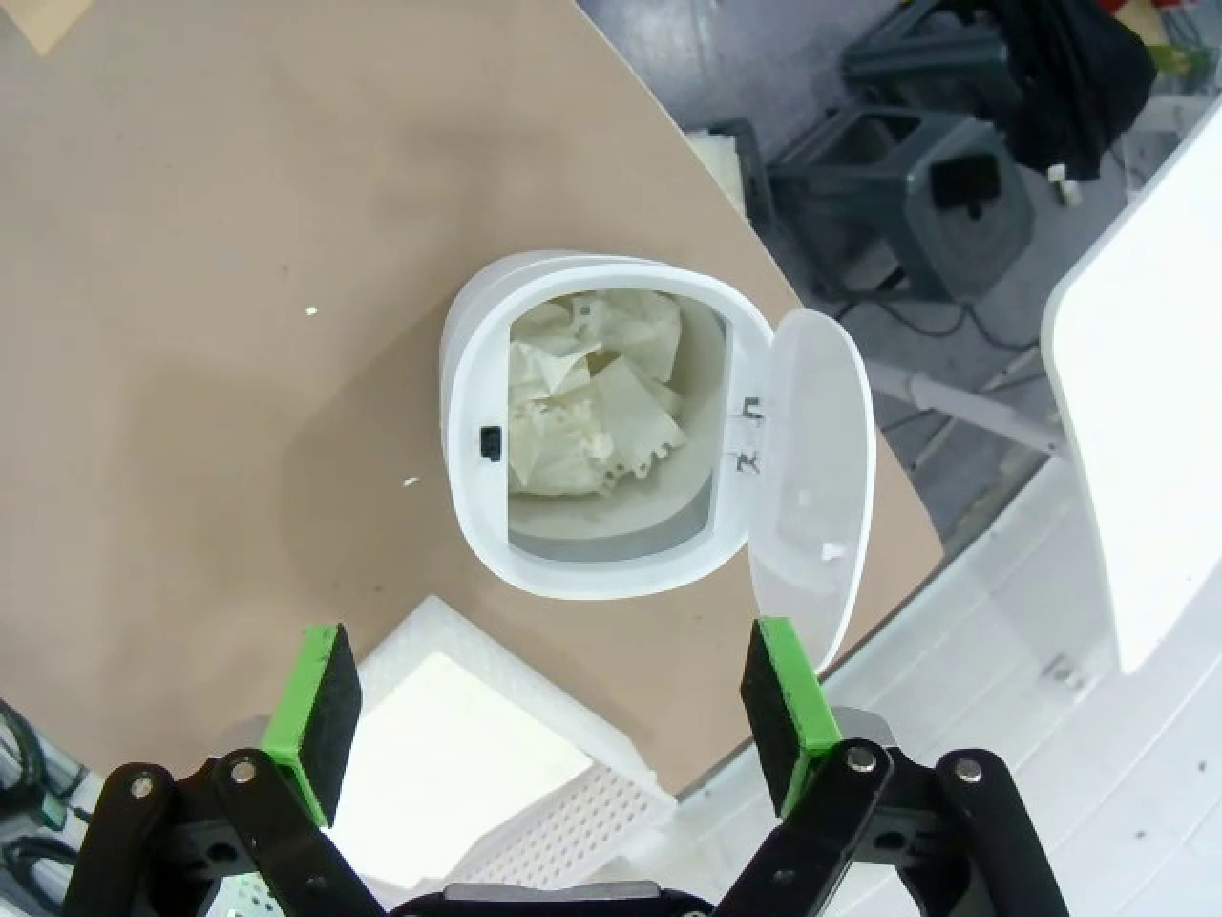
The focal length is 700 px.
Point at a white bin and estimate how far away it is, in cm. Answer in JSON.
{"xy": [774, 467], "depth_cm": 24.8}
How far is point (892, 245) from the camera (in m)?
1.009
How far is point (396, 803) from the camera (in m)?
0.454
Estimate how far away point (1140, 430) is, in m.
0.549
